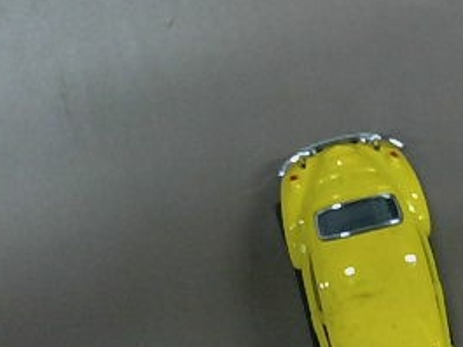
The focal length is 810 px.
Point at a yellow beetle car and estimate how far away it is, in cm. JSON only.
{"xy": [355, 218], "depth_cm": 23.6}
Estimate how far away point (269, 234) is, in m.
0.255
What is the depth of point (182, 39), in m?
0.246
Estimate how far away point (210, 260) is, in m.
0.254
